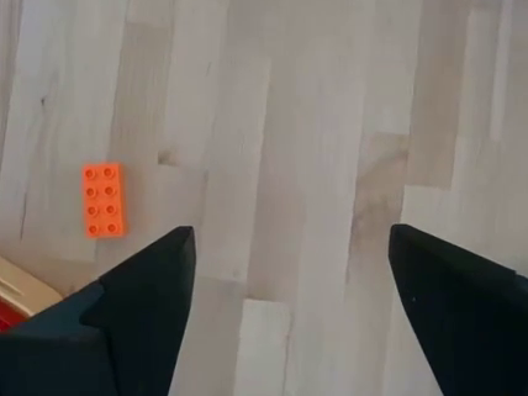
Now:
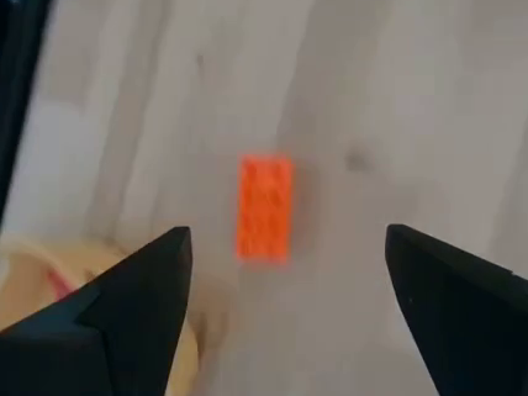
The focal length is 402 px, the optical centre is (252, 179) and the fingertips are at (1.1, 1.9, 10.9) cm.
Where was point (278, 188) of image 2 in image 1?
[112, 184]
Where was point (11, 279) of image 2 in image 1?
out of view
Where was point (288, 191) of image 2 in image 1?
[119, 186]
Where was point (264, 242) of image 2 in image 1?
[107, 224]
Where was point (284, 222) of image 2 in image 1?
[119, 208]
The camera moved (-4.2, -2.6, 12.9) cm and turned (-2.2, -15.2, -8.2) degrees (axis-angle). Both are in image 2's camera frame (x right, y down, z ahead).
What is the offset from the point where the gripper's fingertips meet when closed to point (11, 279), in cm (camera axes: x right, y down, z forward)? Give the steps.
Same point in image 1: out of view, so can't triangulate
Depth by eye ≈ 24.1 cm
Right of the camera ≈ -14.6 cm
Down from the camera ≈ 6.1 cm
From the fingertips = (right, down, depth) − fingertips = (-14.6, 6.1, 24.1) − (1.1, 1.9, 10.9) = (-15.7, 4.2, 13.2) cm
Is that point where the fingertips would close? no
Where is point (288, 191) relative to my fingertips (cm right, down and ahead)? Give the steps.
Same point in image 1: (119, 186)
Lens distortion: small
Corrected for the turn = (119, 186) rotated by (2.2, 15.2, 8.2) degrees = (231, 160)
Shift in x = 231 − 288 = -57 px
Pixels from centre = 231 − 252 = -21 px
Depth = (focal length × move right − pixels from centre × move ahead) ÷ shift = (402 × (-4.2) − (-21) × 12.9) ÷ (-57) = (-1688.4 − (-270.9)) ÷ (-57) = -1417.5 ÷ (-57) = 24.9 cm
Right of the camera = (x − centre x) × depth ÷ focal length = (288 − 252) × 24.9 ÷ 402 = 2.2 cm
Down from the camera = (y − centre y) × depth ÷ focal length = (191 − 179) × 24.9 ÷ 402 = 0.7 cm
From the fingertips = (right, down, depth) − fingertips = (2.2, 0.7, 24.9) − (1.1, 1.9, 10.9) = (1.1, -1.2, 14.0) cm
Is that point where the fingertips would close? no
